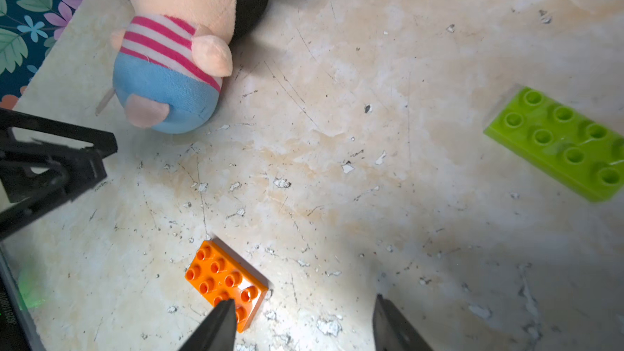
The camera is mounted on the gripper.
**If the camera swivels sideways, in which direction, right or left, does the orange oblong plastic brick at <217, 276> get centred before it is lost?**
Left.

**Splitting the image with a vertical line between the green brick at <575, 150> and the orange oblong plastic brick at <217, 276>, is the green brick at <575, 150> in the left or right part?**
Right.

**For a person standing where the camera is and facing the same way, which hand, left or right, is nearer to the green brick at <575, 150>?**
Right.

